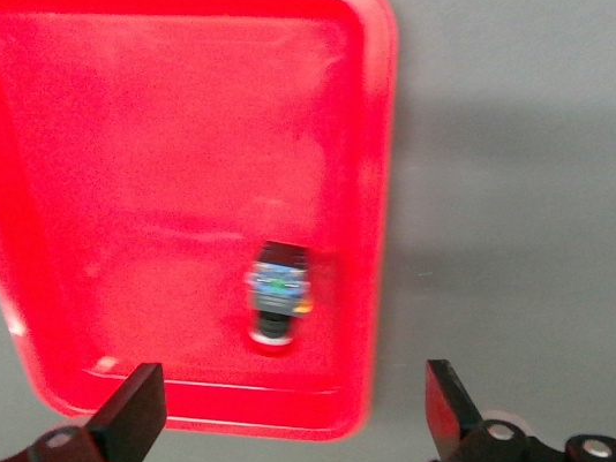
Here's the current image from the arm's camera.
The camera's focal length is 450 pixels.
Taking 10 cm as the threshold, is the red tray at (374, 169) beyond it from the camera? True or false?
True.
Judge whether the spot at pixel (43, 186) lies more than 50 cm away from the camera. True or false?
False.
Find which of the spot at pixel (148, 139) and the spot at pixel (577, 83) lies farther from the camera.
The spot at pixel (148, 139) is the more distant one.
Which is nearer in depth, the spot at pixel (205, 368) or the spot at pixel (99, 201)?
The spot at pixel (99, 201), by the look of it.
